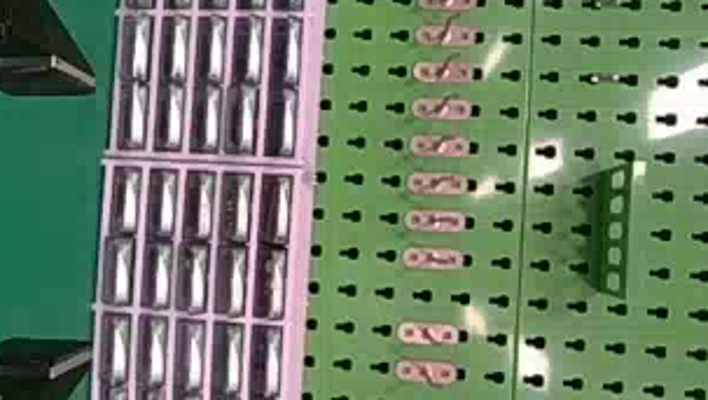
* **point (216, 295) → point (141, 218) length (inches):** 5
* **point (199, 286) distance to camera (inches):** 21
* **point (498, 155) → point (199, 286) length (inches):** 16
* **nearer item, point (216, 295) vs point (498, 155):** point (216, 295)
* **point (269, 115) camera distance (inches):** 21
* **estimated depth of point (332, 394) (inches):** 26
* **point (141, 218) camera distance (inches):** 21
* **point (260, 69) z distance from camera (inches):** 21
